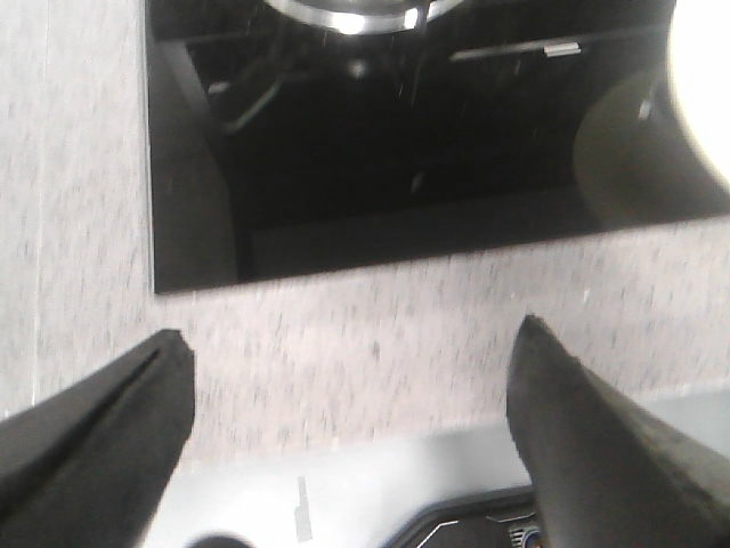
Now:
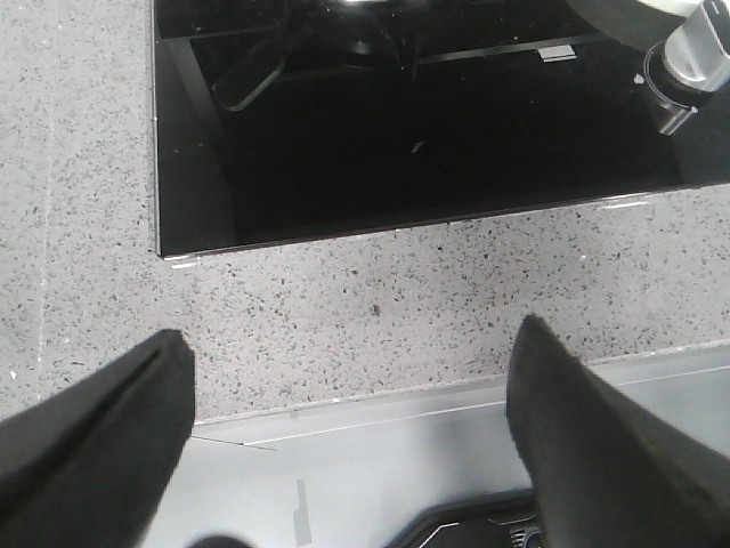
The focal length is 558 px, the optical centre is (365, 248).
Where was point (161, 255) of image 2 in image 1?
[155, 291]
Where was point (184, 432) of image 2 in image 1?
on the gripper
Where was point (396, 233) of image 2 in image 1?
[396, 267]
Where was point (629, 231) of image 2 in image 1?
[634, 264]
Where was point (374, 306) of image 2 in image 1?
[374, 343]
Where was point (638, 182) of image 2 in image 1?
[643, 212]
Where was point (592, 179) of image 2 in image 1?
[597, 210]
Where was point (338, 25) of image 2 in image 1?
[336, 48]
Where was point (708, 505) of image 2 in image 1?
on the gripper
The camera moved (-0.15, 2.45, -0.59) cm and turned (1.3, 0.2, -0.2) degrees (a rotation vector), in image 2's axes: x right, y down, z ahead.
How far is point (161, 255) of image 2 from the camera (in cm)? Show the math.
Same point in image 1: (155, 291)
Lens distortion: small
With the camera's turn undone = (155, 291) rotated by (-1.3, -0.2, 0.2) degrees = (152, 303)
Disparity in y = 303 − 255 = 48 px
Pixels from centre = 303 − 248 = 55 px
Depth = (focal length × move down − pixels from centre × move ahead) ÷ disparity = (558 × 2.45 − 55 × (-0.59)) ÷ 48 = (1367.1 − (-32.45)) ÷ 48 = 1399.55 ÷ 48 = 29.2 cm
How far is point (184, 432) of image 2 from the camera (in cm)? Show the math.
Same point in image 1: it moves with the camera, so can't triangulate
Estimated depth ≈ 10.8 cm
